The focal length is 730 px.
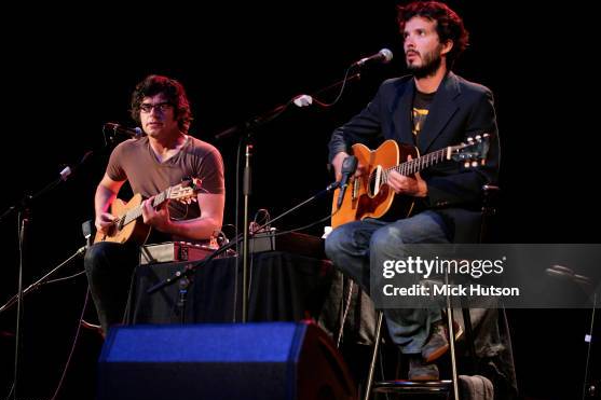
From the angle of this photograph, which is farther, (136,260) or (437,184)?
(136,260)

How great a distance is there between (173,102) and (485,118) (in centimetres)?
224

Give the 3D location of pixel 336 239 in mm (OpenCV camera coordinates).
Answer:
(172, 192, 3497)

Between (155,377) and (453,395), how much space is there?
4.27 feet

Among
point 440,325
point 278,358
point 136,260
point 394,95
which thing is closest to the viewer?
point 278,358

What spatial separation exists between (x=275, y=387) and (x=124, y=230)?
2.84 m

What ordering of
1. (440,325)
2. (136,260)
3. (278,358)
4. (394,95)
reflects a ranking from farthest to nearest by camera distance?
(136,260), (394,95), (440,325), (278,358)

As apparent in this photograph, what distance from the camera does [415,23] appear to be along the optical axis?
12.3 feet

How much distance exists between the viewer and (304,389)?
213cm

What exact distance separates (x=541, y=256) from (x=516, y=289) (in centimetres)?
29

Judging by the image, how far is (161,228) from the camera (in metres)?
4.47

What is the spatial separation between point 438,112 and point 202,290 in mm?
1548

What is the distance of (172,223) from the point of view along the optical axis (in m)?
4.46

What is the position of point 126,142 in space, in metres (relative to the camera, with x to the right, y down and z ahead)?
(-1.20, -0.39, 5.03)

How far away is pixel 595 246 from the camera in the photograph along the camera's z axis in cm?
460

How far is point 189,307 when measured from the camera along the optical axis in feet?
12.8

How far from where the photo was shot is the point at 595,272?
4.54 metres

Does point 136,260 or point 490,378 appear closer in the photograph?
point 490,378

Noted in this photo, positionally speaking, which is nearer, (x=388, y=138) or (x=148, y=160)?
(x=388, y=138)

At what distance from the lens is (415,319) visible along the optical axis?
3.16m

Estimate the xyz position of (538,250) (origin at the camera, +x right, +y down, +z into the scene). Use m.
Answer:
(1.53, 0.33, 4.63)

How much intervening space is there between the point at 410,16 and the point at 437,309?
1.57 meters

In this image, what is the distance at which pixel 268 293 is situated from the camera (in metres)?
3.62
